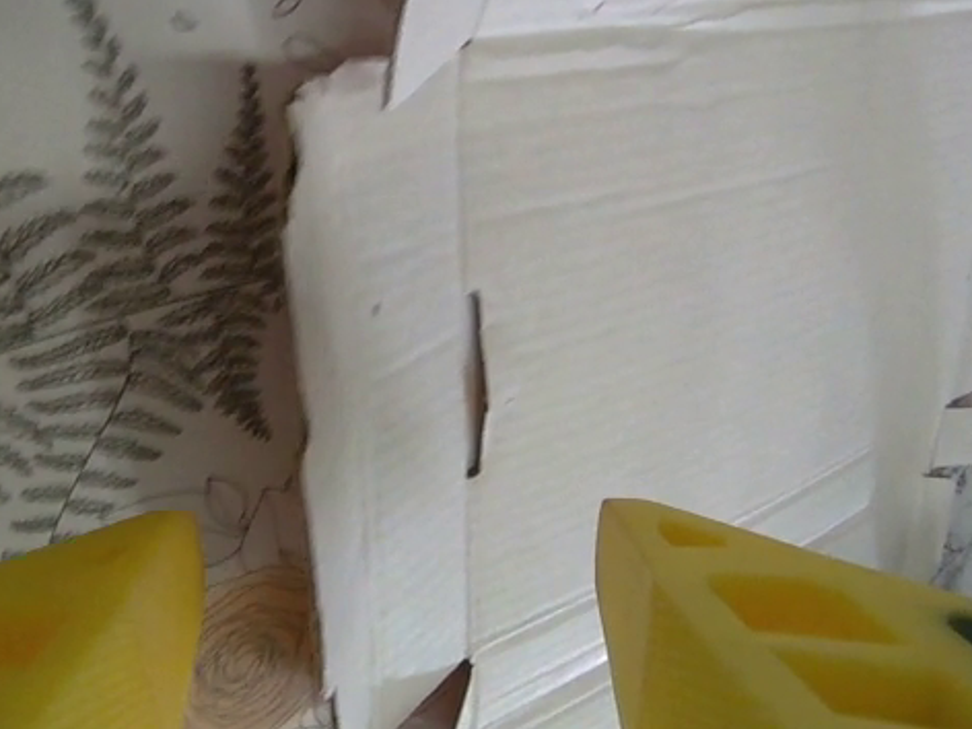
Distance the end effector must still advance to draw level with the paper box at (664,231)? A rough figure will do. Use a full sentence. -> The fingertips would draw level with the paper box at (664,231) after a forward move of 9 cm.
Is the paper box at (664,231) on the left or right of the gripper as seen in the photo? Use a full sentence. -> With respect to the fingers, the paper box at (664,231) is located on the right.
